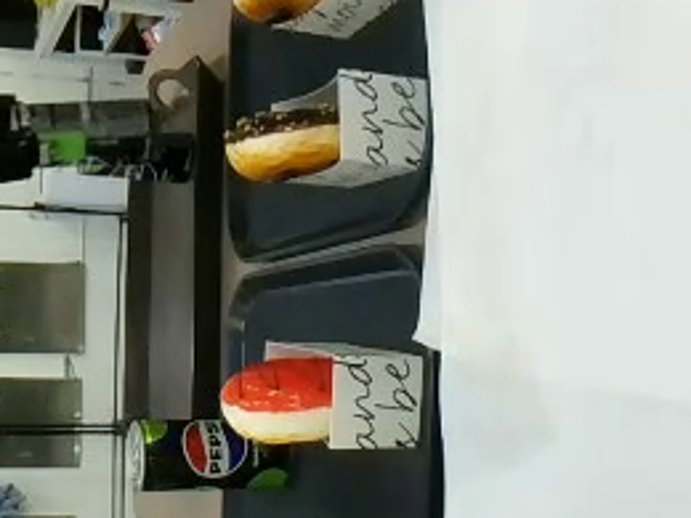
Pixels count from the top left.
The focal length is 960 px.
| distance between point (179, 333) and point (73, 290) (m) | 2.877 |
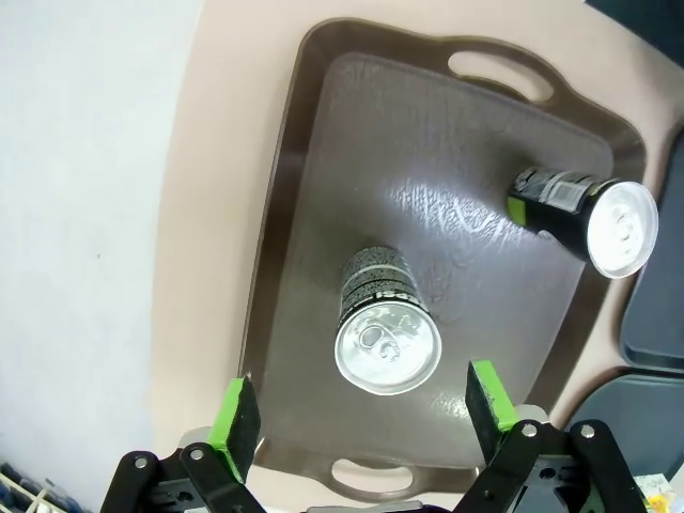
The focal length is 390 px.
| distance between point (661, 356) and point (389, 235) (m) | 0.352 |
